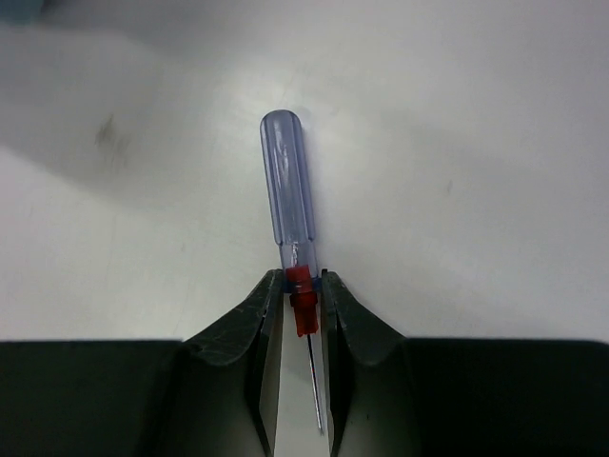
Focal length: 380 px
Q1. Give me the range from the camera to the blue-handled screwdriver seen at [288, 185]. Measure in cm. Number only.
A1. 14.3

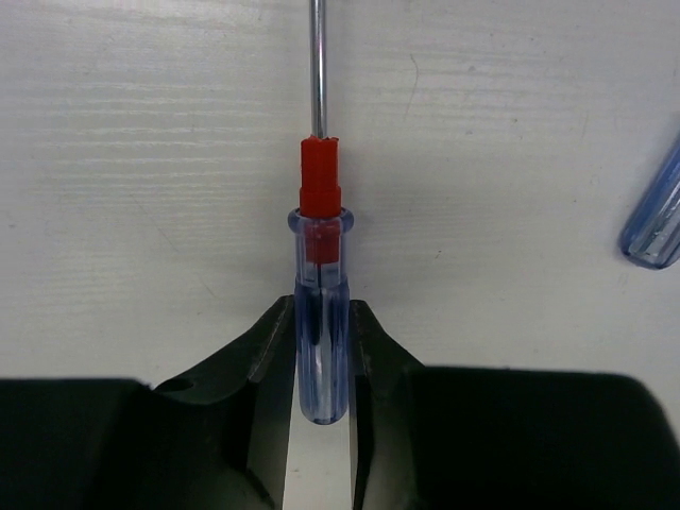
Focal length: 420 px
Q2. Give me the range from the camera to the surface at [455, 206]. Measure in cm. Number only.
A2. 15.5

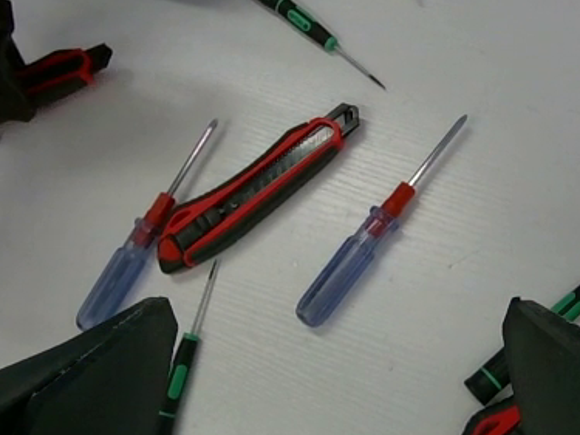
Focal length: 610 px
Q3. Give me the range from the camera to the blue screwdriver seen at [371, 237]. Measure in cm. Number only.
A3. 35.8

